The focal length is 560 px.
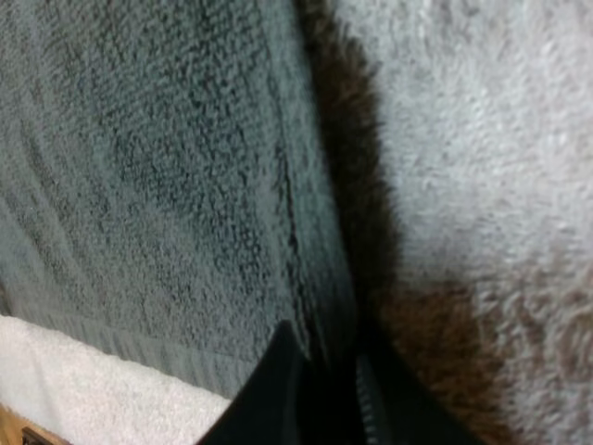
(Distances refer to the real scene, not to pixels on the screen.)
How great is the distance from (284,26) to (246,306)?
69mm

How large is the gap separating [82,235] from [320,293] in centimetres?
12.9

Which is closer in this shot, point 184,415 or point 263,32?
point 263,32

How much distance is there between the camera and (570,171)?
7.7cm

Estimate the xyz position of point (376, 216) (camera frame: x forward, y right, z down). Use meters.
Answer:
(0.105, 0.014, -0.003)

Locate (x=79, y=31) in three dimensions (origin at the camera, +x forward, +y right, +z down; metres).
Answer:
(0.153, -0.060, -0.054)

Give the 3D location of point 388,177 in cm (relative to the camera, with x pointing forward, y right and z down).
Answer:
(10.0, 1.5, -1.0)

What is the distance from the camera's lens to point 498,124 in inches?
3.25

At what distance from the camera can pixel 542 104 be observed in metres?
0.077

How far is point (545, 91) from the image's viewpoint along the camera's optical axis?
7.6cm

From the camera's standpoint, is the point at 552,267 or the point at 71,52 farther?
the point at 71,52

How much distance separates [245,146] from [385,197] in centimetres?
3.5

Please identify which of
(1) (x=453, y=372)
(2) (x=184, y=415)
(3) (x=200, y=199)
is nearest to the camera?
(1) (x=453, y=372)

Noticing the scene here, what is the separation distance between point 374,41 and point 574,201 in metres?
0.040

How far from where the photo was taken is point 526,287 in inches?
3.46

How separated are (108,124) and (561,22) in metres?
0.126

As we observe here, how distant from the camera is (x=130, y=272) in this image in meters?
0.187

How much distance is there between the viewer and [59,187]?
0.206 m

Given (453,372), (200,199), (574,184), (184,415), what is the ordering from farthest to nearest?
(184,415), (200,199), (453,372), (574,184)

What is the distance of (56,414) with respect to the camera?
338 mm

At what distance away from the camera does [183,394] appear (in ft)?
0.633

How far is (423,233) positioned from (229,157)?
0.162 ft

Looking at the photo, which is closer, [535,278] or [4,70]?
[535,278]
